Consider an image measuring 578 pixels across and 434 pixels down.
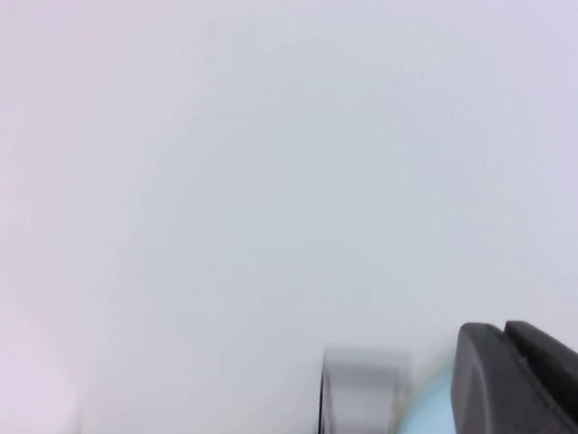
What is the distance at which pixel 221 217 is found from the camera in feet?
1.959

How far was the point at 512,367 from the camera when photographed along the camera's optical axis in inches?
3.53

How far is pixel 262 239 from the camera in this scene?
23.56 inches

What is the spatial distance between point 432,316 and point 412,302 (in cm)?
2.7

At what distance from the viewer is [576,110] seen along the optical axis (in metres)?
0.552

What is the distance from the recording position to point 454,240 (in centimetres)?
58.4

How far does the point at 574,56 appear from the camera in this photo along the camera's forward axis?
1.772 feet

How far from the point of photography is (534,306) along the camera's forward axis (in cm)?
59.1

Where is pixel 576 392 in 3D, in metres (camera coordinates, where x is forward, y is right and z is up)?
(0.085, 0.045, -0.026)

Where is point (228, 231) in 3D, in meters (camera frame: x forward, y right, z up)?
(0.600, -0.063, -0.008)

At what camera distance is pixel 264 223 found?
0.595m

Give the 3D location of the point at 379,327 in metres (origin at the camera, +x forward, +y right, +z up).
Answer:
(0.608, 0.105, -0.114)

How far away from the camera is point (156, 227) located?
1.982 feet

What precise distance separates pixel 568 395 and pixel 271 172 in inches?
20.02
